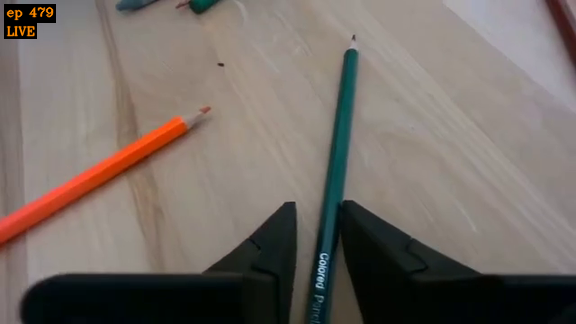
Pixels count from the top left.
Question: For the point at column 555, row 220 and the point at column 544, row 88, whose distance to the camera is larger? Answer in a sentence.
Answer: The point at column 544, row 88 lies farther out.

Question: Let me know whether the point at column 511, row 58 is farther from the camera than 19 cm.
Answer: Nope

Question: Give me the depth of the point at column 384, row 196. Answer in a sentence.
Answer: It's about 8.7 cm away.

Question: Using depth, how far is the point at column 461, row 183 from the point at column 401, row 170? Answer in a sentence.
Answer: I get 1.8 cm.

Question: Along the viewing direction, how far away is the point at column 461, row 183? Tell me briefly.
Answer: Approximately 8.9 cm.

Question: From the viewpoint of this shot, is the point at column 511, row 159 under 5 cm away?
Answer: Nope

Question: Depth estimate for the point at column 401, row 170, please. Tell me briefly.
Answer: Somewhere near 9.1 cm.

